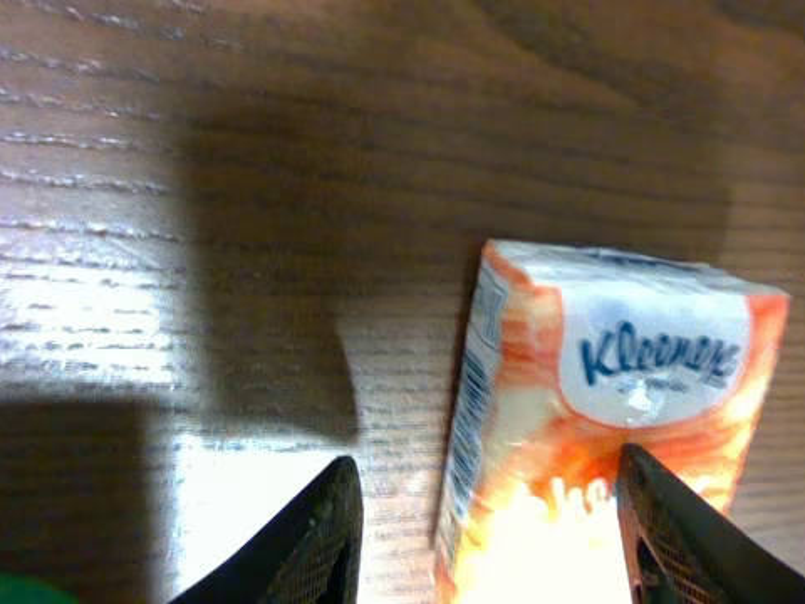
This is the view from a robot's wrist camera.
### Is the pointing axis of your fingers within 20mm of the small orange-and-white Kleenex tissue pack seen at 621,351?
No

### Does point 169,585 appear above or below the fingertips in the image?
Below

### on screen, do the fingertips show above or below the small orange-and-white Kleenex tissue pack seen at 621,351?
Below

